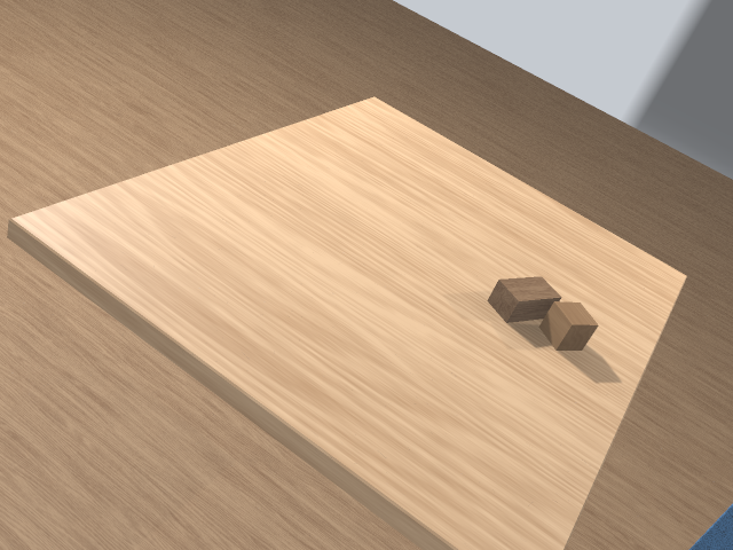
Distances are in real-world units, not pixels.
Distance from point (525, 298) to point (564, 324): 63 millimeters
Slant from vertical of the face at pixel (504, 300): 0°
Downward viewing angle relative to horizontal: 33°
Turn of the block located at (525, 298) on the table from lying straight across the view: 30°
